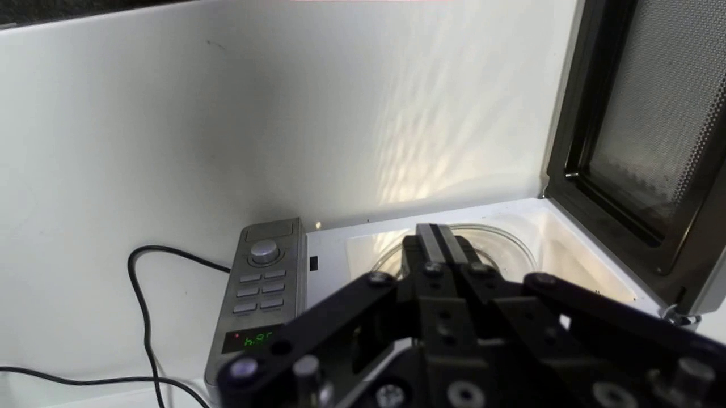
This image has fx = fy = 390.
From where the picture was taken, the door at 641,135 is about 0.398 m away.
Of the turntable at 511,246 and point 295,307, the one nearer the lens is point 295,307.
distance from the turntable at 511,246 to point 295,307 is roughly 0.329 m
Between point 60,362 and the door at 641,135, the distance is 0.875 m.
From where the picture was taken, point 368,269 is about 0.542 m away.
